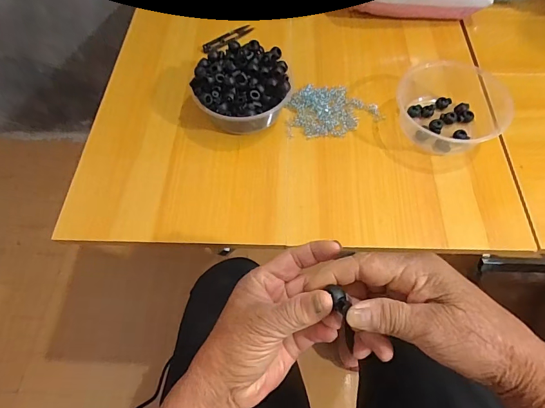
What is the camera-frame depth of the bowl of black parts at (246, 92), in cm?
51.9
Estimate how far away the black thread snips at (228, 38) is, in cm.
63.3
